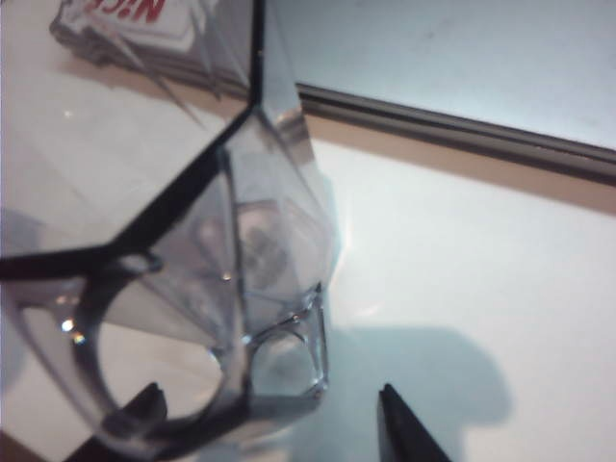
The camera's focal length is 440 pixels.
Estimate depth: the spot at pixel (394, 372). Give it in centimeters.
14.6 centimeters
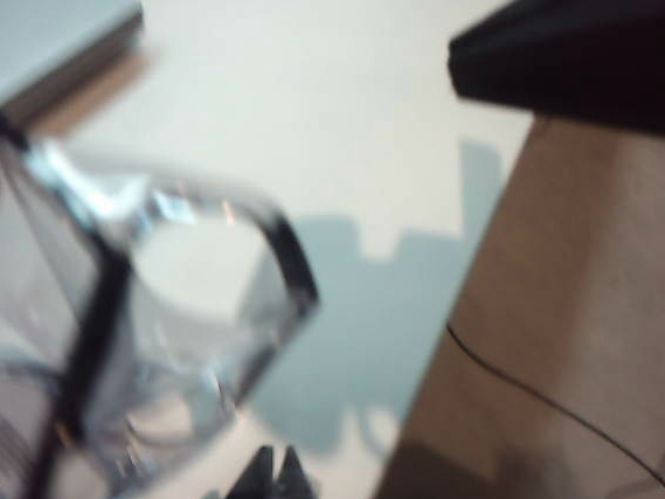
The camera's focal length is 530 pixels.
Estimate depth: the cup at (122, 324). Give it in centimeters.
15.7 centimeters
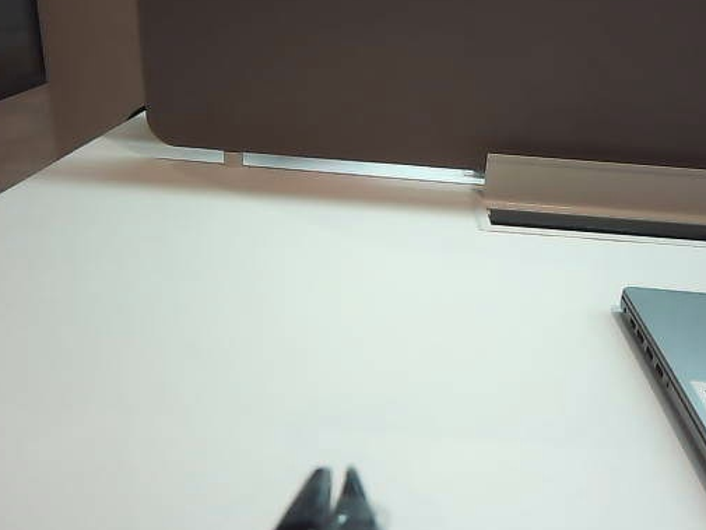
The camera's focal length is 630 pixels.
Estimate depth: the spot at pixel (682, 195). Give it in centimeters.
73.0 centimeters
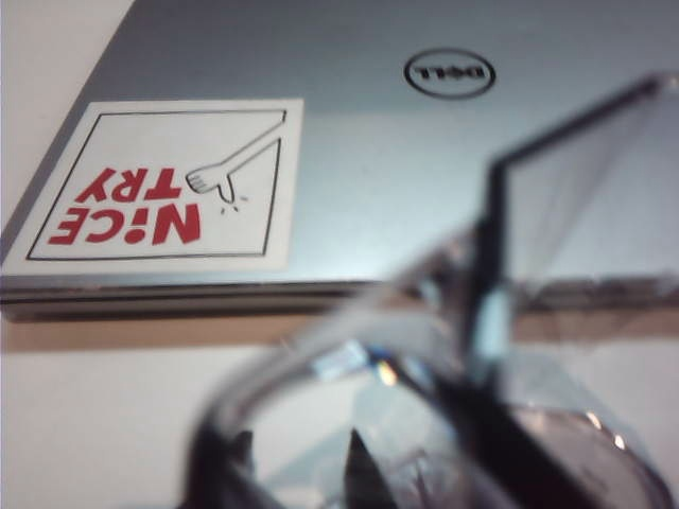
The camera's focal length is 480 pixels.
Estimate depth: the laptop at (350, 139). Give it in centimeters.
18.8 centimeters
